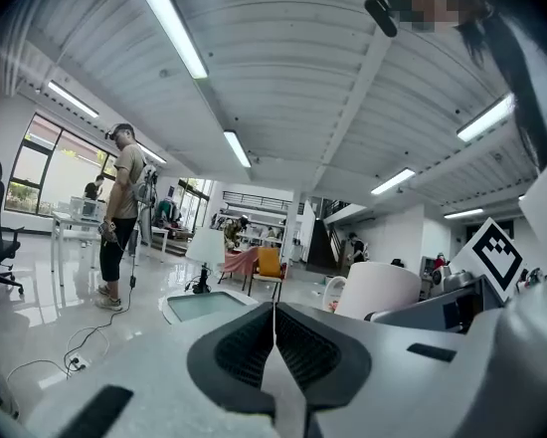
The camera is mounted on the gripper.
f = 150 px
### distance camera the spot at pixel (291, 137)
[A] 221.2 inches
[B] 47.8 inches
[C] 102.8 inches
[C]

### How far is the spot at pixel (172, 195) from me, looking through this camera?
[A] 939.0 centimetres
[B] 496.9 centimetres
[B]

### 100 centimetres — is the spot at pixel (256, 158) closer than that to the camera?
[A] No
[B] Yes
[A]

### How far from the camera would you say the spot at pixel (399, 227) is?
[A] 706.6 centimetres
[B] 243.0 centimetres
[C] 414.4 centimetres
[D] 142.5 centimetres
[C]

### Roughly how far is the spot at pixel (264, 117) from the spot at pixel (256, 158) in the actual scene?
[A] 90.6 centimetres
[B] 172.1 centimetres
[A]

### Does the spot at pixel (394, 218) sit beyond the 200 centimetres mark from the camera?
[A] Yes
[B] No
[A]

